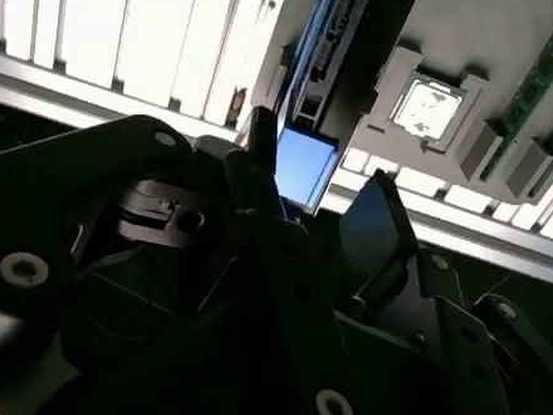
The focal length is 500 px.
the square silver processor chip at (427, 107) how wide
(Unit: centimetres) Just about 3.3 centimetres.
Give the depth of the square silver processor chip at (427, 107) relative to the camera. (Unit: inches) Looks like 12.2 inches.
